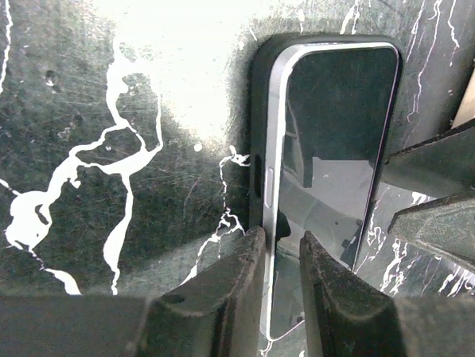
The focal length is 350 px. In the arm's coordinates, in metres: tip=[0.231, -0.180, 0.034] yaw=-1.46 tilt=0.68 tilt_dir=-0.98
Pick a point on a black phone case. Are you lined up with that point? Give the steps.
Black phone case: pixel (279, 41)
Going straight down, the gripper lands at: (279, 234)
Offset right in the image ≈ 0.007 m
Offset up in the image ≈ 0.076 m
Image right, in the arm's axes = (cos(yaw), sin(yaw)) = (cos(-1.46), sin(-1.46)) = (0.111, -0.994)
Image up, in the arm's axes = (-sin(yaw), cos(yaw)) = (0.994, 0.111)
Move = offset right * image right + offset up * image up = 0.007 * (0.111, -0.994) + 0.076 * (0.994, 0.111) = (0.076, 0.001) m
Target = tip + move = (0.231, -0.180) + (0.076, 0.001) = (0.307, -0.179) m
Distance to move = sqrt(0.076^2 + 0.001^2) = 0.076 m
Lined up (within 0.02 m)? 0.076 >= 0.02, so no
